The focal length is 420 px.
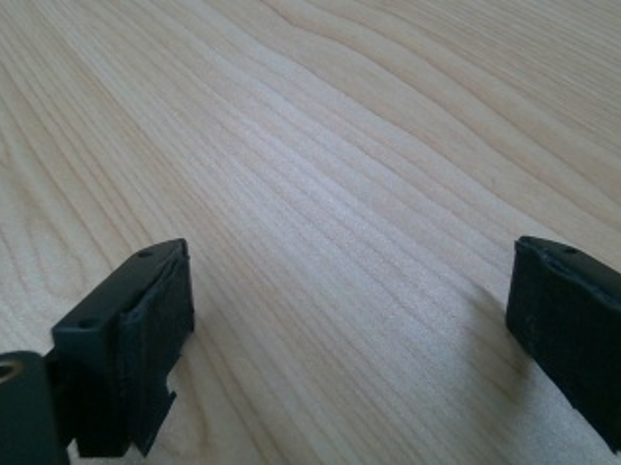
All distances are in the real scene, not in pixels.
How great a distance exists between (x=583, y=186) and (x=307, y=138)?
0.274 feet

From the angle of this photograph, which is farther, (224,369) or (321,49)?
(321,49)

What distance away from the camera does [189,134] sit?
133 mm

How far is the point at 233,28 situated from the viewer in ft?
0.519

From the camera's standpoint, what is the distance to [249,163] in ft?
0.417

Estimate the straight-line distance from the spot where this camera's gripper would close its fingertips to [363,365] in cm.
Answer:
2.7

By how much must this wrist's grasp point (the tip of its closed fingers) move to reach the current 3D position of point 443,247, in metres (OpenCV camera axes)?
(0.026, -0.005, 0.001)

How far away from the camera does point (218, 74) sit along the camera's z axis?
146mm

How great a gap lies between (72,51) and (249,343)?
127 millimetres

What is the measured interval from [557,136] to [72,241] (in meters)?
0.148

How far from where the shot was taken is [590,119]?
13.7 cm

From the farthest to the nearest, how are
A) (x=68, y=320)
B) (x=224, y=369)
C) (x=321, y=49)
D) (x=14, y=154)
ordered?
(x=321, y=49) → (x=14, y=154) → (x=224, y=369) → (x=68, y=320)

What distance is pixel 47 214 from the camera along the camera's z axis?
0.118 m

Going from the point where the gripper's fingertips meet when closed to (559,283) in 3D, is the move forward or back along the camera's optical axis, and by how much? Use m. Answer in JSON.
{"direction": "back", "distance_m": 0.038}

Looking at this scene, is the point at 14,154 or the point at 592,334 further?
the point at 14,154

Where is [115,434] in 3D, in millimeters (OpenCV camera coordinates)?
(-29, 30, 63)

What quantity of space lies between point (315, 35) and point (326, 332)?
0.366ft

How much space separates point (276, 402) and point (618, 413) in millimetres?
63

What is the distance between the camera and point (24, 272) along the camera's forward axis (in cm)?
10.9

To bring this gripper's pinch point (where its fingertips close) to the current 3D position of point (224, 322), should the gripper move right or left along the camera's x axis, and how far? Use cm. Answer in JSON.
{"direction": "left", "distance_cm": 3.1}

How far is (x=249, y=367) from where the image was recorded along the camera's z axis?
98 mm

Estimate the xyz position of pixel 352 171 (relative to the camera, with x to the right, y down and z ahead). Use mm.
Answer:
(12, -18, 126)

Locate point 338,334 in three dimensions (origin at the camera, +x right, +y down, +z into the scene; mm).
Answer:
(7, 25, 102)

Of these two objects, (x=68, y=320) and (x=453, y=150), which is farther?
(x=453, y=150)

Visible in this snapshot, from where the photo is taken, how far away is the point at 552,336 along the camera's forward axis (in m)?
0.077

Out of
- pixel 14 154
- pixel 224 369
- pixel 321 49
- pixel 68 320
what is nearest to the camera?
pixel 68 320

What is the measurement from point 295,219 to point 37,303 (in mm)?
69
